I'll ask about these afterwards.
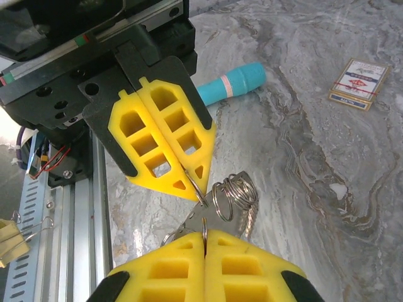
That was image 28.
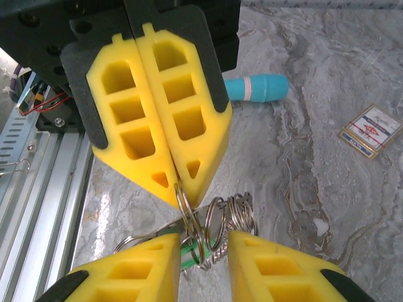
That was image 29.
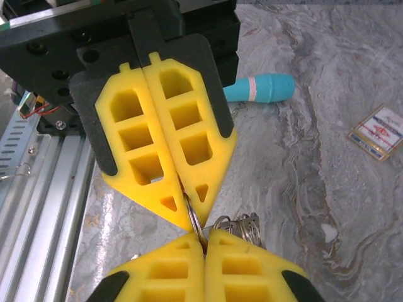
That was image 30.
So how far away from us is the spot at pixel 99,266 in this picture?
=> 263 mm
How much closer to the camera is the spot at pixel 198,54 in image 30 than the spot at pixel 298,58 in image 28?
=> 358 mm
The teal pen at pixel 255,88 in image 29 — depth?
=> 379 mm
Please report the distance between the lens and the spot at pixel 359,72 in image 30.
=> 449 mm
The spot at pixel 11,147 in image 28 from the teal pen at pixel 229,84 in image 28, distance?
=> 416 mm
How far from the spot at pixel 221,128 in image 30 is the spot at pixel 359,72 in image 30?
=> 478 mm
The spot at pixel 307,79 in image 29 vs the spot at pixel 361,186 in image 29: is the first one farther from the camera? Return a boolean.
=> True
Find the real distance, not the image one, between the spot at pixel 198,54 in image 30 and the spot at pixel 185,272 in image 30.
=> 73 mm
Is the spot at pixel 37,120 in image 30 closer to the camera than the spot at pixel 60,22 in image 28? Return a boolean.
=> False
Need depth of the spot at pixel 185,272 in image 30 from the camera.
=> 72 mm
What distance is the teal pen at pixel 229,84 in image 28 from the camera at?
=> 391 mm
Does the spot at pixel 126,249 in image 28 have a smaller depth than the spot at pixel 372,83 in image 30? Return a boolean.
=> True
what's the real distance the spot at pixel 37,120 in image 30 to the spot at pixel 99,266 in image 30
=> 240 mm
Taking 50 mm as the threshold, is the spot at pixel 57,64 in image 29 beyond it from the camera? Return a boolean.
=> True
